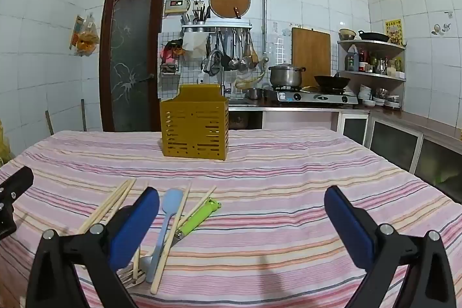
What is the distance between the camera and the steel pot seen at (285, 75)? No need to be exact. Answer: 5 feet
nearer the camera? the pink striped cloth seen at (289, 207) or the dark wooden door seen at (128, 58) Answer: The pink striped cloth
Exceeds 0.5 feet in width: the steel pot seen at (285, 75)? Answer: Yep
